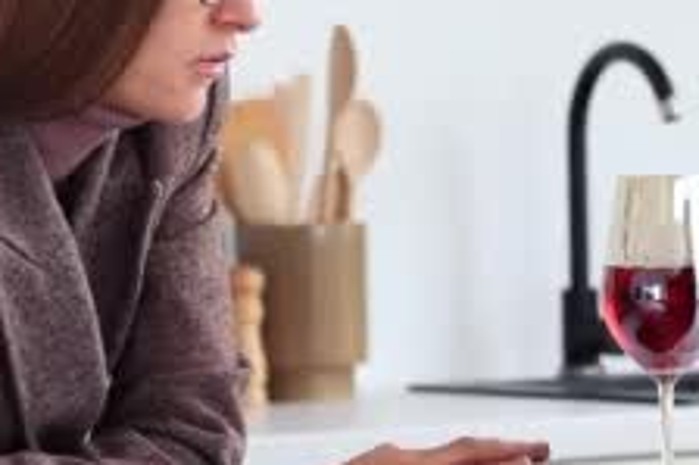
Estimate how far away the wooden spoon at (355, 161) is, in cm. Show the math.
Edge pixels: (362, 98), (350, 221)
Physical size parallel to the image plane: about 14.8 cm
Size in the image = sqrt((362 - 350)^2 + (221 - 98)^2) = 124 px
Focal length: about 3130 px
Distance = focal length * physical size / size in the image = 3130 * 14.8 / 124 = 373.6 cm
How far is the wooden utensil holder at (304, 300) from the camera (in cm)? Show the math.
Edge pixels: (304, 223), (304, 401)
Physical size parallel to the image plane: about 20.7 cm
Size in the image = 401 - 223 = 178 px
Distance = focal length * physical size / size in the image = 3130 * 20.7 / 178 = 364.0 cm
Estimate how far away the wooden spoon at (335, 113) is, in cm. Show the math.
Edge pixels: (348, 27), (328, 220)
Physical size parallel to the image plane: about 23.2 cm
Size in the image = sqrt((348 - 328)^2 + (220 - 27)^2) = 194 px
Distance = focal length * physical size / size in the image = 3130 * 23.2 / 194 = 374.3 cm
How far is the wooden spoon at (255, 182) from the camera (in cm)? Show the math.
Edge pixels: (259, 140), (259, 224)
Physical size parallel to the image plane: about 9.8 cm
Size in the image = 224 - 140 = 84 px
Distance = focal length * physical size / size in the image = 3130 * 9.8 / 84 = 365.2 cm
